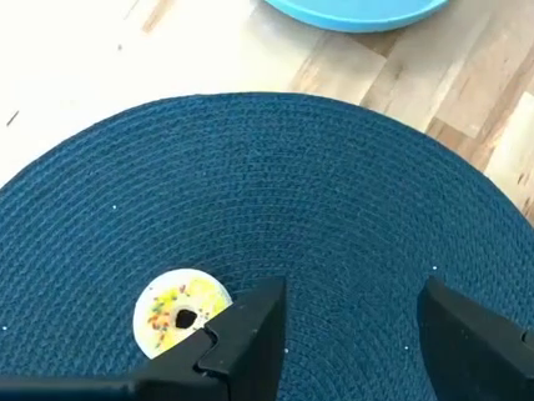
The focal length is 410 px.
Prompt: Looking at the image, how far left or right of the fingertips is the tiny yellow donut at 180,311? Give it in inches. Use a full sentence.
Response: With respect to the gripper tips, the lateral displacement of the tiny yellow donut at 180,311 is 3 inches to the left.

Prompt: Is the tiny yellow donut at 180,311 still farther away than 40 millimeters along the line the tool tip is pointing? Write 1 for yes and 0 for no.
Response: 1

